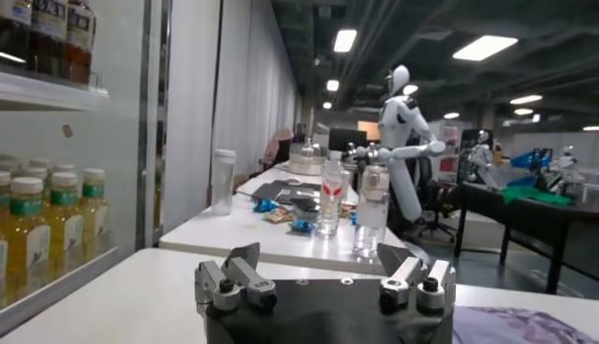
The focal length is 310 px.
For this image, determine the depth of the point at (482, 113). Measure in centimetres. 680.5 cm.
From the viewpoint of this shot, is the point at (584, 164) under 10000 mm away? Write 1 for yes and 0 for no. 1
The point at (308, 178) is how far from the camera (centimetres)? 205.4 cm.
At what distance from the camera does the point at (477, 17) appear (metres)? 4.843 m.
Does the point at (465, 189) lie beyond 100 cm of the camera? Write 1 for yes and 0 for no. 1
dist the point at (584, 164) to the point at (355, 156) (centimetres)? 672.8 cm.
